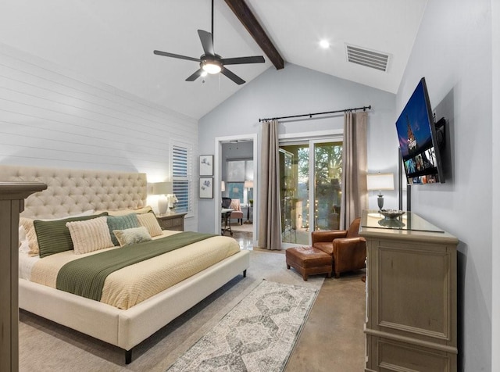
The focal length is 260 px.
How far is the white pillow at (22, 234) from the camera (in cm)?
289.5
